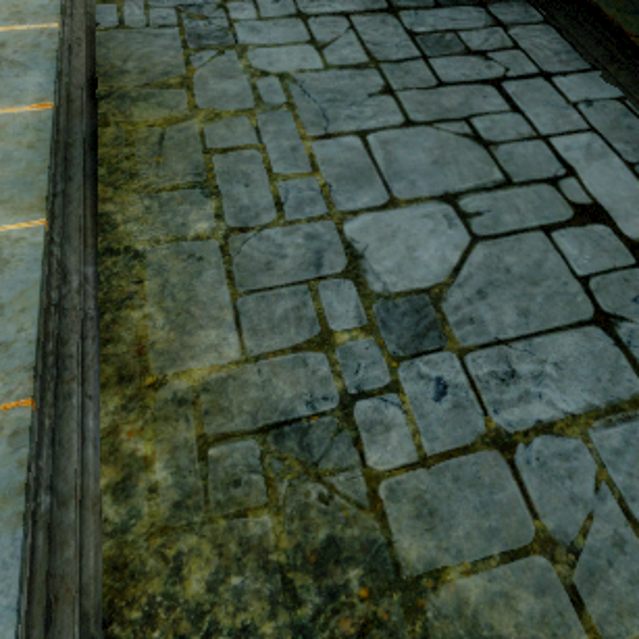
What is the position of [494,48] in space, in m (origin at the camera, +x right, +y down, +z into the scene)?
(1.59, -2.45, 5.58)

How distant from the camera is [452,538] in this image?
305cm

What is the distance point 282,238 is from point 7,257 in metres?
1.46

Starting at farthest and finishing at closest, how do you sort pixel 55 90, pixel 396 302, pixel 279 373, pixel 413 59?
pixel 413 59 > pixel 55 90 > pixel 396 302 > pixel 279 373

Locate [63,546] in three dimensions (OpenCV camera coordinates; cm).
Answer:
(-99, 85, 299)

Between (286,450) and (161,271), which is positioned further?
(161,271)

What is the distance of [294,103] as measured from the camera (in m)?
5.00

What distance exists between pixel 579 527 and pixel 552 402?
0.61 meters

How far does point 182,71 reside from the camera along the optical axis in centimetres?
523

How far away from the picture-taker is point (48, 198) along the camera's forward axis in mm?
3953

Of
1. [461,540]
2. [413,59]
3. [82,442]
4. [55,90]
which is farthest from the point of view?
[413,59]

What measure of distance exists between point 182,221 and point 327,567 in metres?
2.20

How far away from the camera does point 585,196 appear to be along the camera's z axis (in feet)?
14.4

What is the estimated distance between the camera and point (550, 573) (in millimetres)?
2963

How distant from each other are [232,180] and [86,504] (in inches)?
85.2

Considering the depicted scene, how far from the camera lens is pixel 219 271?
13.0 ft

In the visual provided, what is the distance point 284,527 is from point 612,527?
1.44 meters

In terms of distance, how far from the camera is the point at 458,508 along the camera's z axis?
312 cm

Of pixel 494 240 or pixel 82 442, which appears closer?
pixel 82 442

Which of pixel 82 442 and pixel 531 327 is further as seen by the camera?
pixel 531 327

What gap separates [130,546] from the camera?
3.06 m

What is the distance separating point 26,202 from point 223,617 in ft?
7.87

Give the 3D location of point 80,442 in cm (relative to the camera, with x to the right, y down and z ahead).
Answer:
(-104, 50, 325)
